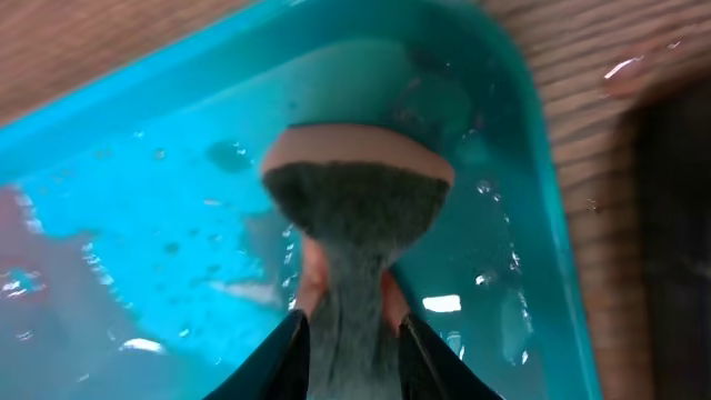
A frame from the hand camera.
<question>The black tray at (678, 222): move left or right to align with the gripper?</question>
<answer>Left.</answer>
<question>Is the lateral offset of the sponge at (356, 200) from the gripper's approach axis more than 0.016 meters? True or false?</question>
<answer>True.</answer>
